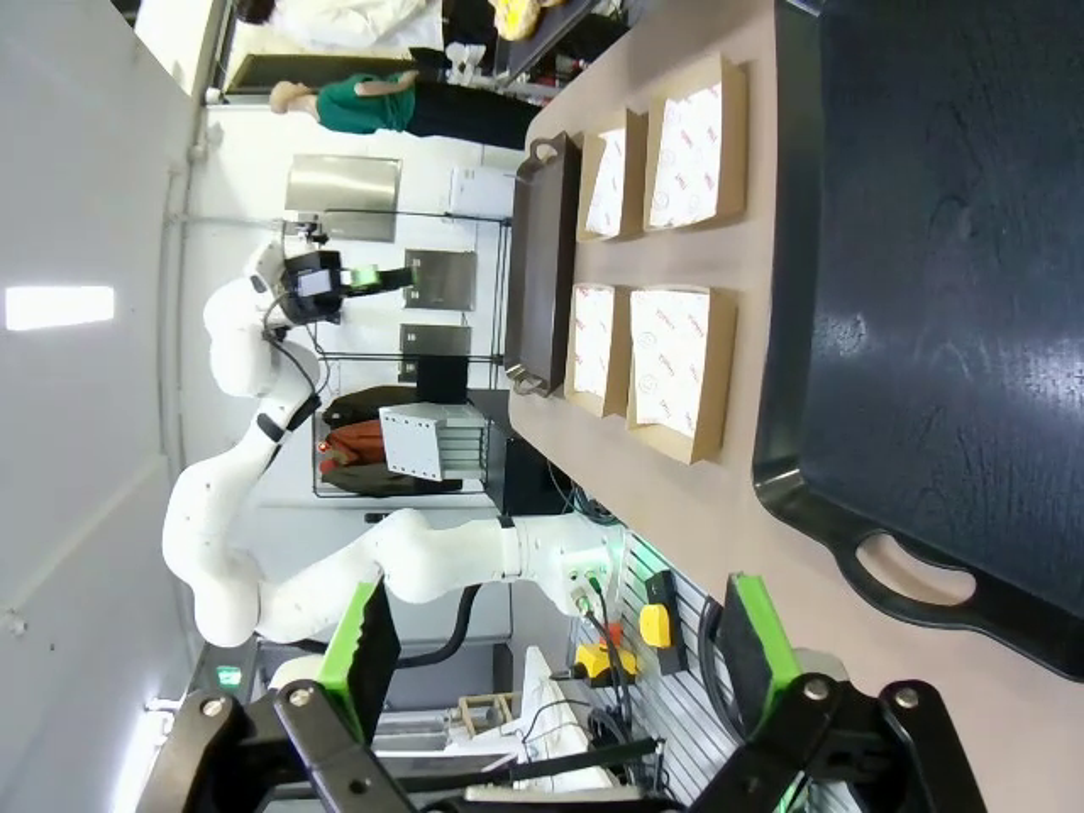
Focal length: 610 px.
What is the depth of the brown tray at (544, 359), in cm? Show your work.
Real size: about 41.2 cm
Edges: (533, 391), (550, 139)
Size in pixels = sqrt((550 - 533)^2 + (391 - 139)^2) = 253 px
Distance = focal length * real size / size in pixels = 610 * 41.2 / 253 = 99.3 cm
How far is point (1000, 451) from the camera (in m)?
0.241
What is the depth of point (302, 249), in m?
0.776
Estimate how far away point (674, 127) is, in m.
0.521
